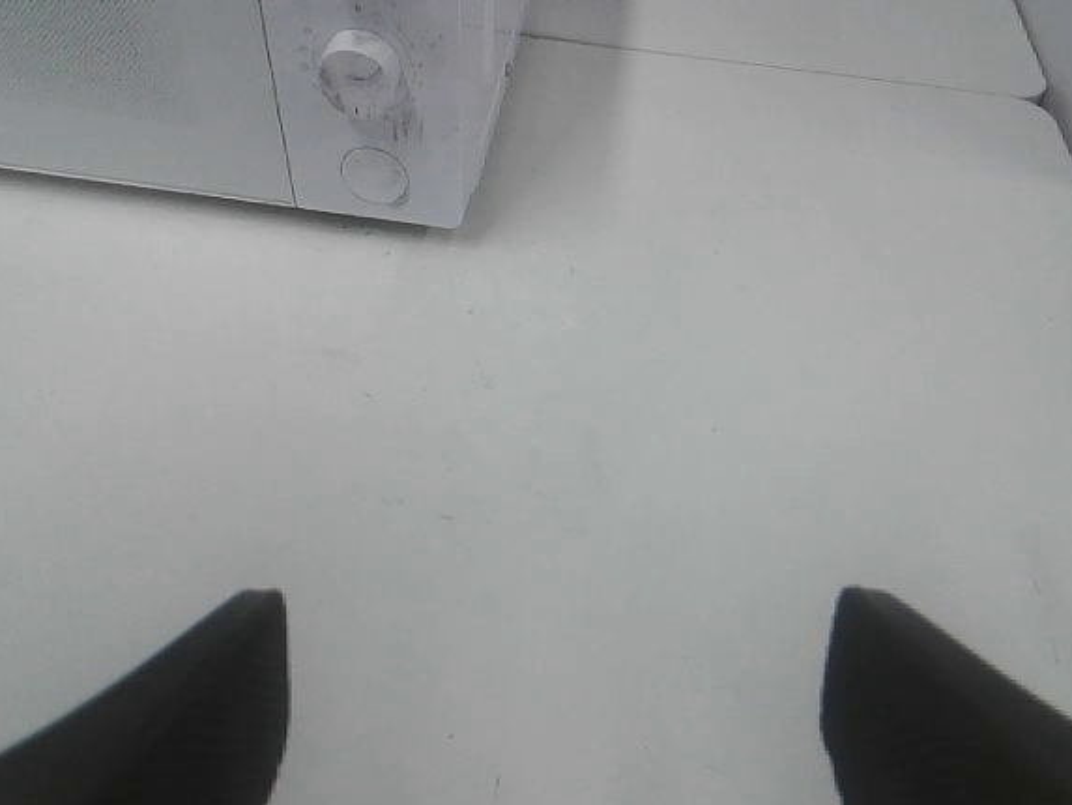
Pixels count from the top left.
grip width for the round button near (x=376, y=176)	0.036 meters
